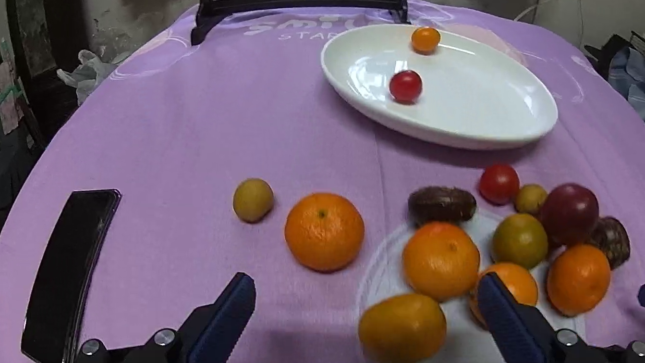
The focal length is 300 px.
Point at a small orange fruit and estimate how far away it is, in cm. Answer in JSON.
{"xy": [322, 228], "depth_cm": 15.2}
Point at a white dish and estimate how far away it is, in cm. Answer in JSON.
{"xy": [480, 100], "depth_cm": 29.3}
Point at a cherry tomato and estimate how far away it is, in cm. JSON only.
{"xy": [499, 182], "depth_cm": 19.7}
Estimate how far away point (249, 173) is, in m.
0.208
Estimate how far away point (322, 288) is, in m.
0.160
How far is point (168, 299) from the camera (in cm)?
14.2
